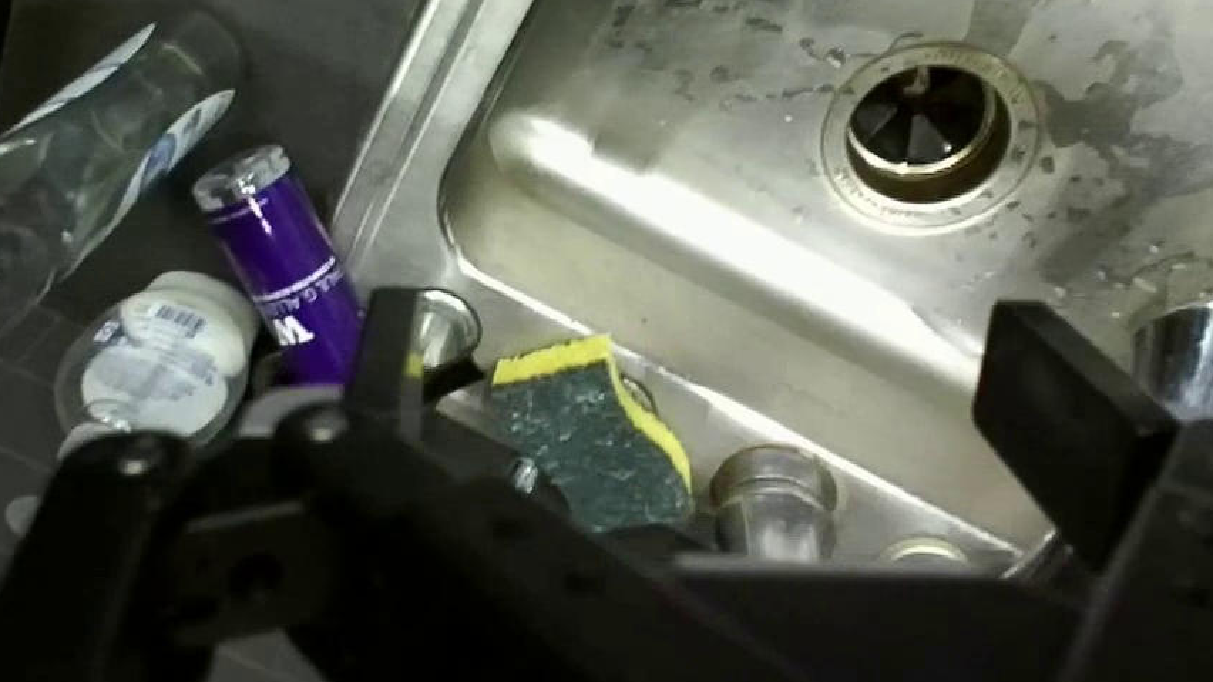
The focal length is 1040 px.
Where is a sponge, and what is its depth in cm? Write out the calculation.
Location: (581, 429)
Endpoints: (531, 351), (646, 523)
Span in pixels = sqrt((646 - 531)^2 + (523 - 351)^2) = 207 px
Physical span ≈ 11.1 cm
Depth = focal length * physical span / span in pixels = 1040 * 11.1 / 207 = 55.8 cm
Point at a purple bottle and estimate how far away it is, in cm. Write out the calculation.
Location: (252, 198)
Endpoints: (246, 290), (332, 249)
Span in pixels = sqrt((332 - 246)^2 + (290 - 249)^2) = 95 px
Physical span ≈ 4.5 cm
Depth = focal length * physical span / span in pixels = 1040 * 4.5 / 95 = 49.3 cm
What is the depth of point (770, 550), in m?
0.510
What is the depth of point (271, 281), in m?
0.494
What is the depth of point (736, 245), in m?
0.628
